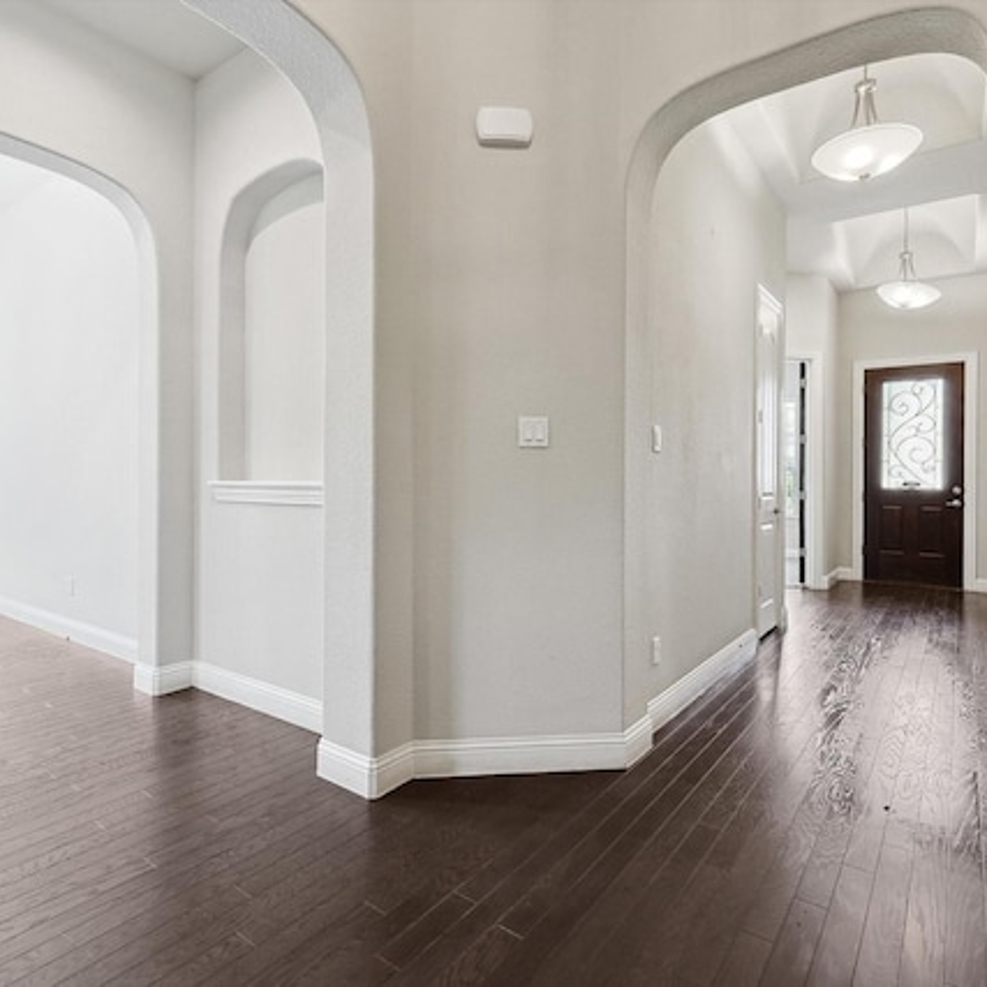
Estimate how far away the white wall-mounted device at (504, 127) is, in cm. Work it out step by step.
Endpoints: (475, 127), (534, 127)
Real size ≈ 22.3 cm
Size in pixels = 534 - 475 = 59 px
Focal length ≈ 670 px
Depth = focal length × real size / size in pixels = 670 × 22.3 / 59 = 253.2 cm
